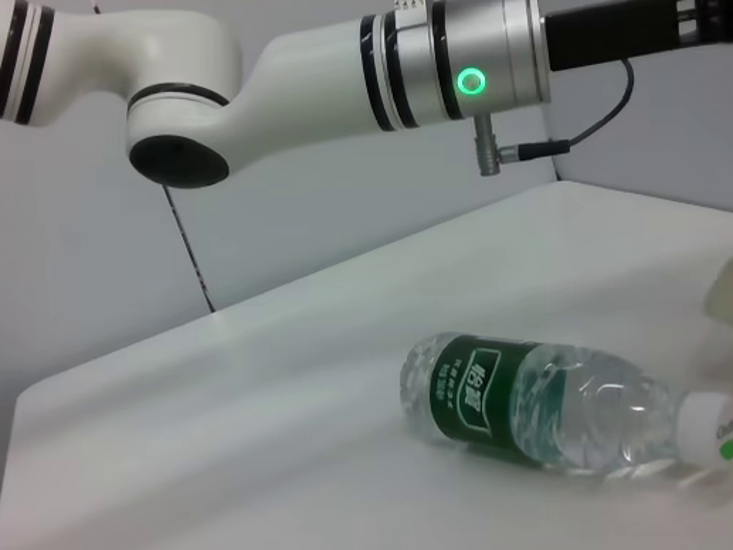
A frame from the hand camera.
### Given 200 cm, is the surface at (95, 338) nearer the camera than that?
yes

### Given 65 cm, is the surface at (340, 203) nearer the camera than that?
no

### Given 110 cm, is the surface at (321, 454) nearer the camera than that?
yes

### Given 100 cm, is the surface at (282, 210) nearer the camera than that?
yes

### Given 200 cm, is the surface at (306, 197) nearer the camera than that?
yes

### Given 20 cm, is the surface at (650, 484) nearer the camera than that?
no

